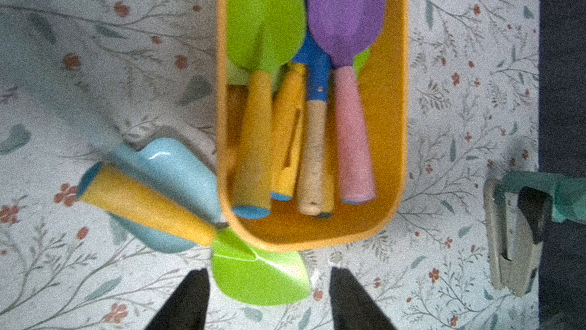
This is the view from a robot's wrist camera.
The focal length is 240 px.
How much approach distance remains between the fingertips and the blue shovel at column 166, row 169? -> 10cm
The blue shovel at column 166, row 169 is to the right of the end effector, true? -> no
